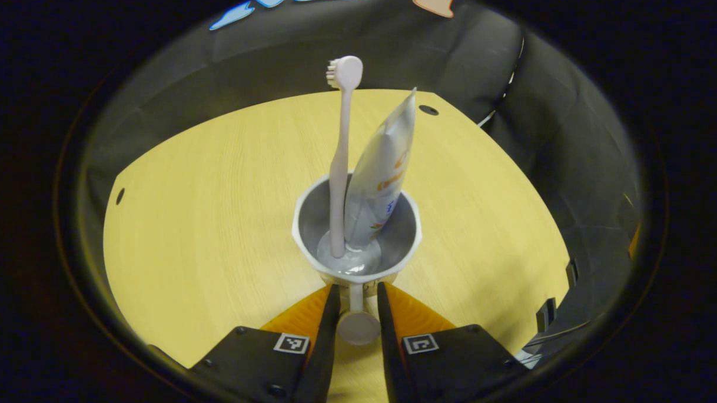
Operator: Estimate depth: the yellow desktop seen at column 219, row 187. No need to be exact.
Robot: approx. 23 cm
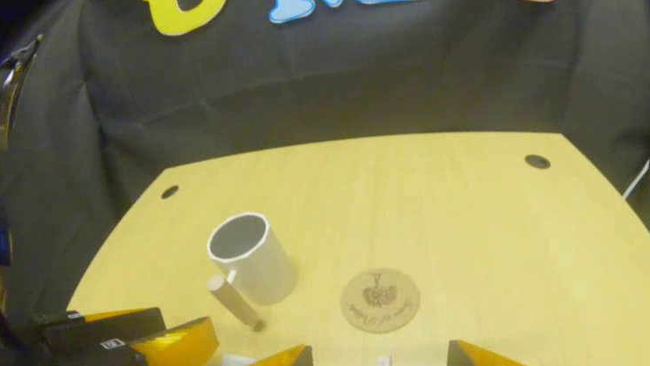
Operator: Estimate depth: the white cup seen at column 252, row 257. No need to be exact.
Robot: approx. 27 cm
